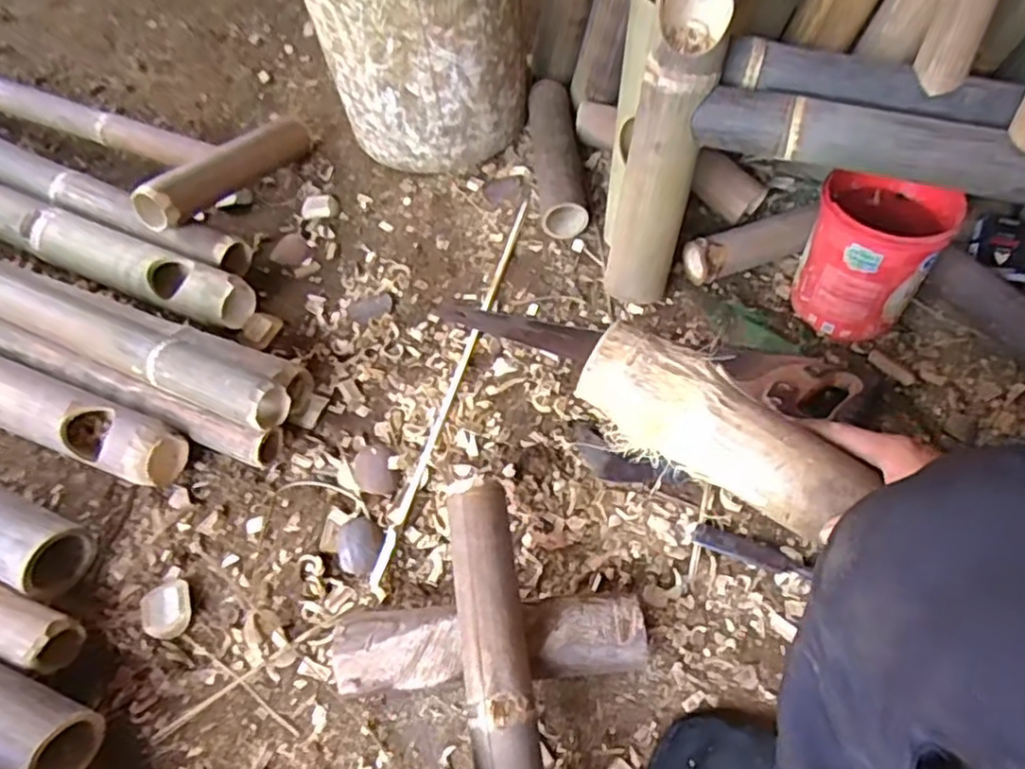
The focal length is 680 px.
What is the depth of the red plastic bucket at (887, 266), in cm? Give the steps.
Edges: (900, 179), (848, 343)
Physical size ≈ 19.8 cm
Size in pixels = sqrt((900 - 848)^2 + (343 - 179)^2) = 172 px
Distance = focal length * physical size / size in pixels = 680 * 19.8 / 172 = 78.3 cm
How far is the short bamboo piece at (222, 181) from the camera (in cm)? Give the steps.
Edges: (137, 215), (309, 129)
Physical size ≈ 25.7 cm
Size in pixels = sqrt((309 - 137)^2 + (215 - 129)^2) = 192 px
Distance = focal length * physical size / size in pixels = 680 * 25.7 / 192 = 91.0 cm
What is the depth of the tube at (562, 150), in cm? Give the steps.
Edges: (543, 79), (568, 239)
Physical size ≈ 22.4 cm
Size in pixels = sqrt((568 - 543)^2 + (239 - 79)^2) = 162 px
Distance = focal length * physical size / size in pixels = 680 * 22.4 / 162 = 94.0 cm
